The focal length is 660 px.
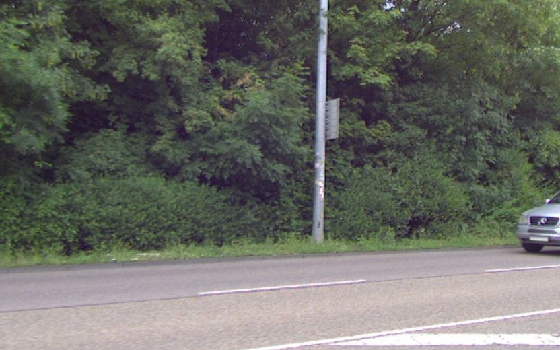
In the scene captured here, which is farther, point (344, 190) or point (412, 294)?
point (344, 190)

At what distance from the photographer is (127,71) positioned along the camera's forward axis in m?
14.9

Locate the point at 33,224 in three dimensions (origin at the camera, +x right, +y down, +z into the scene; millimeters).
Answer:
(-4589, 883, 12157)

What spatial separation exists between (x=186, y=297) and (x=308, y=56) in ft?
32.7

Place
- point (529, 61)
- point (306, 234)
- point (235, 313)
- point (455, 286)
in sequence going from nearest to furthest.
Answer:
point (235, 313) → point (455, 286) → point (306, 234) → point (529, 61)

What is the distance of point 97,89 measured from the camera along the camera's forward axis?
1295 cm

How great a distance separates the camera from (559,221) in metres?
16.5

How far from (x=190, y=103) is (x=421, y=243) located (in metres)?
6.27

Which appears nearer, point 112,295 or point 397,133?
point 112,295

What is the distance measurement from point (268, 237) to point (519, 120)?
44.5 ft

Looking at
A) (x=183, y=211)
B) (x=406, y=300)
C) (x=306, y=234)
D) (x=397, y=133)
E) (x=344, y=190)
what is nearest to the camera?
(x=406, y=300)

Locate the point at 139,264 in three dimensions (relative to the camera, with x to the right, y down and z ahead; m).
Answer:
(-2.56, 1.56, 11.90)

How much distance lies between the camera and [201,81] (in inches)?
638

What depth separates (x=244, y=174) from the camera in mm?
15461

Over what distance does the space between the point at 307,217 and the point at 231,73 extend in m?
3.93

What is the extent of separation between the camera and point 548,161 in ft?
80.3

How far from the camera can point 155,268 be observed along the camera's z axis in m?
11.2

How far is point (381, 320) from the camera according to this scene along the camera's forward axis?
743 centimetres

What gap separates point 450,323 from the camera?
7.31 m

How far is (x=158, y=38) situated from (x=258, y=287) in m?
5.58

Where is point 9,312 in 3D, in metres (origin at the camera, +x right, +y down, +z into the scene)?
(-3.11, 1.52, 7.47)

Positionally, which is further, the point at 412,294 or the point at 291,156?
the point at 291,156

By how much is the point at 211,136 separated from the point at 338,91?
17.4 ft
